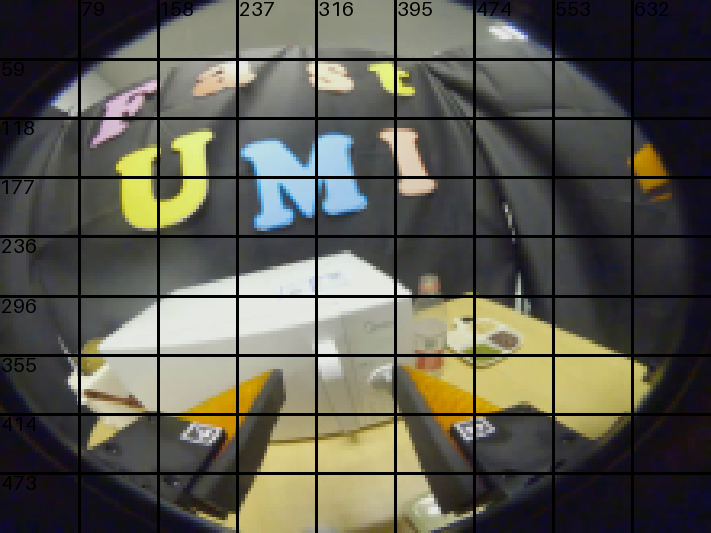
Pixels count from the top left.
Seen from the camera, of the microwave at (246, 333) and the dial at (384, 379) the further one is the dial.
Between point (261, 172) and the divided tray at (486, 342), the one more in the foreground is the divided tray at (486, 342).
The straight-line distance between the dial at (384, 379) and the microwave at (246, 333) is 17.1 cm.
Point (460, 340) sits 49.0 cm from the camera.
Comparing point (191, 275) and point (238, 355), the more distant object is point (191, 275).
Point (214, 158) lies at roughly 55.7 cm from the camera.
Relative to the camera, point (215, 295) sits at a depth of 34.9 cm.
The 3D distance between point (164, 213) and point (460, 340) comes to 87.2 cm.
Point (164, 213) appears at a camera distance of 50.0 cm.
